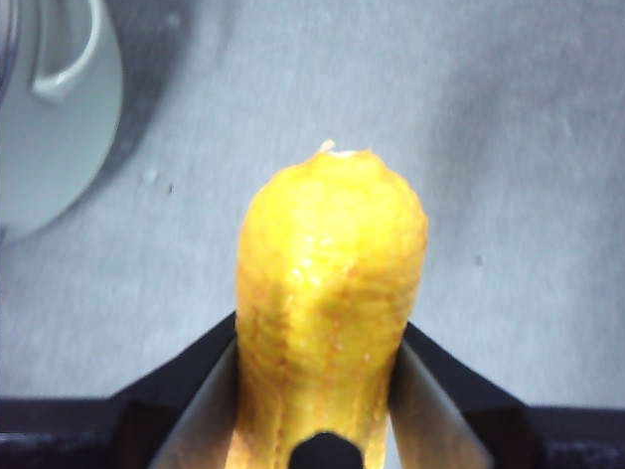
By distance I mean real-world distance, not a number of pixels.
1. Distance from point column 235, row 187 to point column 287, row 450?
About 28.2 cm.
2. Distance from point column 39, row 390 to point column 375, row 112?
About 34.8 cm.
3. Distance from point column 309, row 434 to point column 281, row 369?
About 1.5 cm.
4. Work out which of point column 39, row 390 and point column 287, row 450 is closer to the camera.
Point column 287, row 450.
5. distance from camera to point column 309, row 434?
About 9.3 cm.
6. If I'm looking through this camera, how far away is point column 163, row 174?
About 36.0 cm.
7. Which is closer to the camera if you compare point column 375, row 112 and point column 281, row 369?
Point column 281, row 369.
